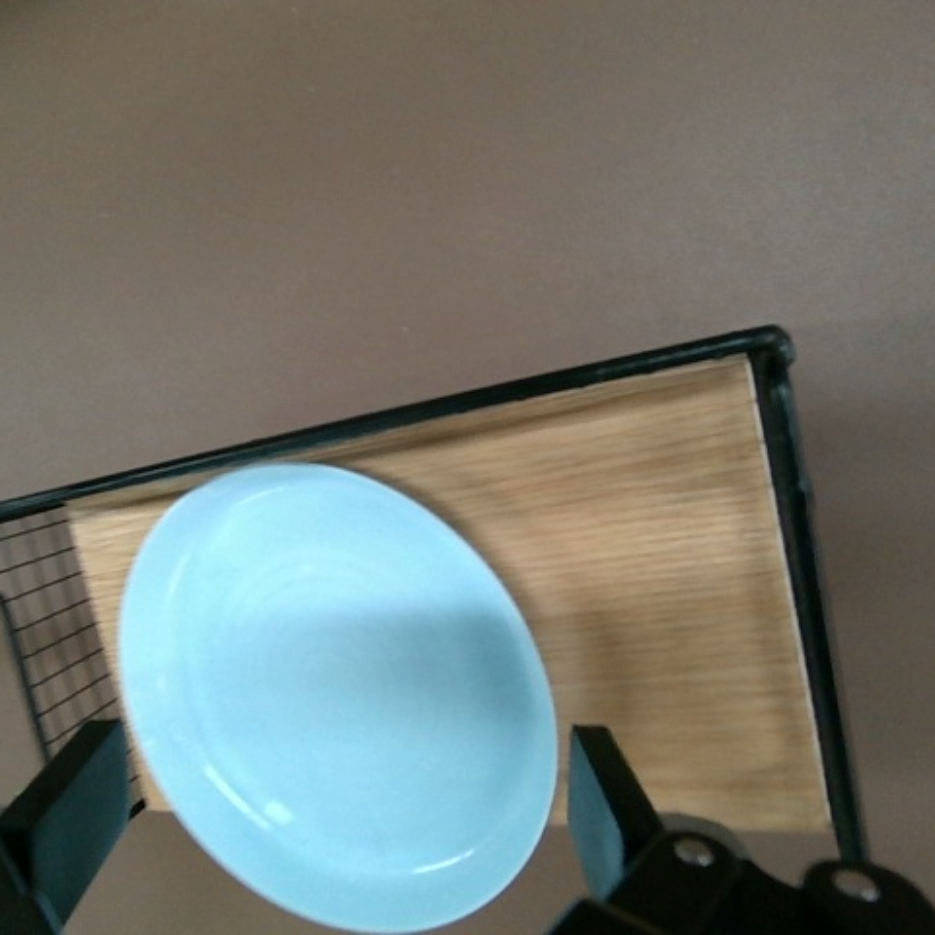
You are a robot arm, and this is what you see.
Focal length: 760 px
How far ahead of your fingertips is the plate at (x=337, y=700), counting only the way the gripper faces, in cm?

11 cm.

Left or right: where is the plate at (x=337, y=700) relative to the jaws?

Left.

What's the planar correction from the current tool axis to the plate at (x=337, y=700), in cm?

Left 1 cm and down 4 cm.

